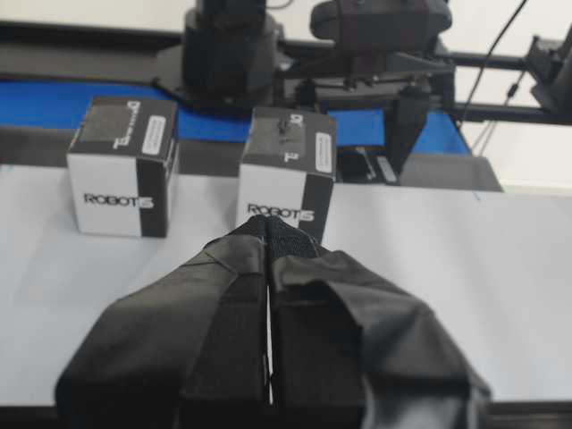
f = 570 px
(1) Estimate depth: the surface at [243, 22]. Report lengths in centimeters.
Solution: 70.6 centimeters
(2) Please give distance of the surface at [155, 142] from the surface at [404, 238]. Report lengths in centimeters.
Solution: 15.3 centimeters
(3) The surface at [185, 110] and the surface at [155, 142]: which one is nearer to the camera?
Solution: The surface at [155, 142]
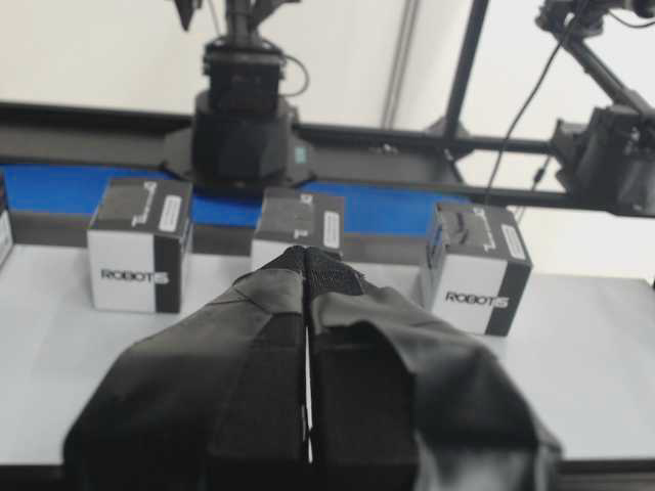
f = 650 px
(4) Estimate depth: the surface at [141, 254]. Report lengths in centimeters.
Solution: 34.5 centimeters
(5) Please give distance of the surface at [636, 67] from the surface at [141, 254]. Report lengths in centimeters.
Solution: 158.7 centimeters
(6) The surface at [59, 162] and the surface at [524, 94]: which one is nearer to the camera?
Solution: The surface at [59, 162]
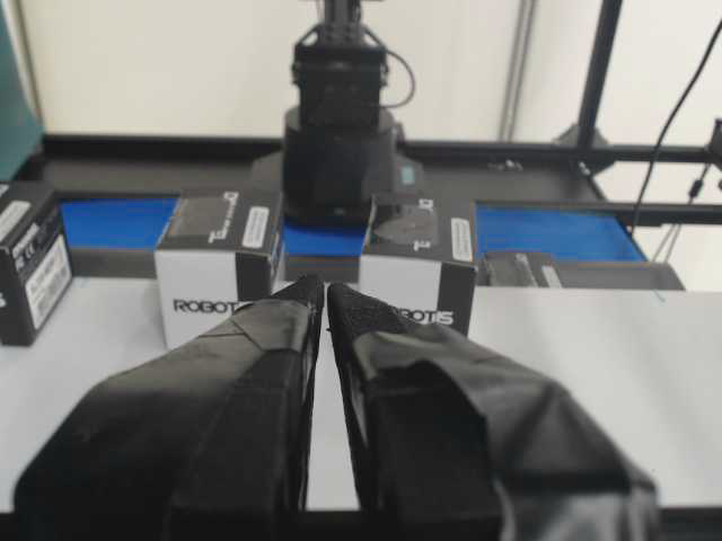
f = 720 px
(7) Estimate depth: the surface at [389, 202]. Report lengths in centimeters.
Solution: 33.8 centimeters
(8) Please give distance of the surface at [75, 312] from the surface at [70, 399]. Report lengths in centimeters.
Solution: 6.4 centimeters
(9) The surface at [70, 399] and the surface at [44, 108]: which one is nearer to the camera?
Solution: The surface at [70, 399]
